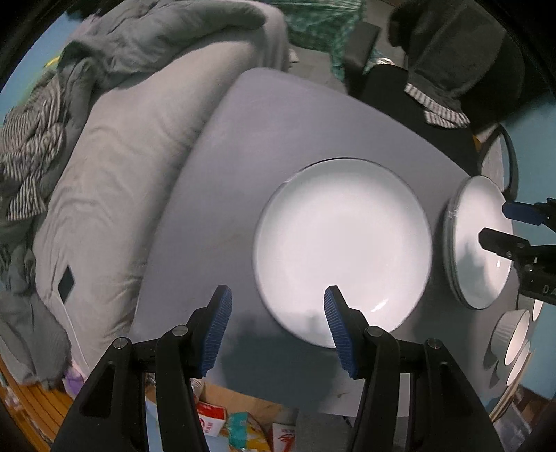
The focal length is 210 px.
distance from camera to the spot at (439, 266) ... 200 millimeters
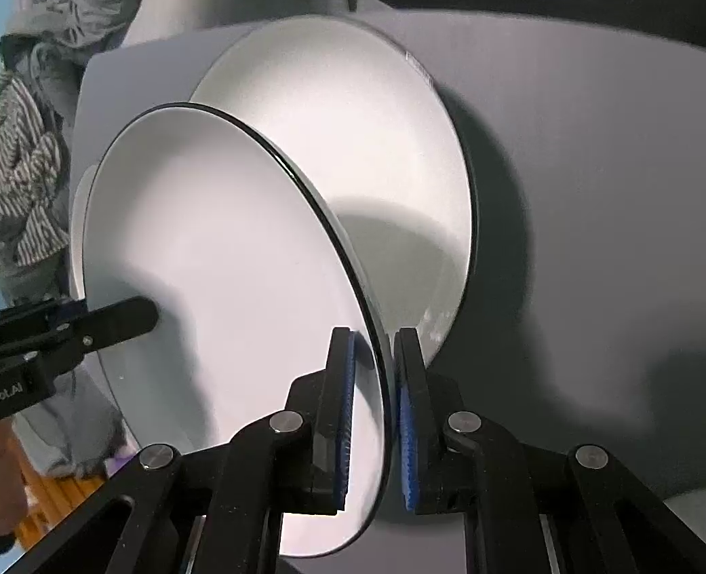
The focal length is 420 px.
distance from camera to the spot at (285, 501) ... 66 millimeters
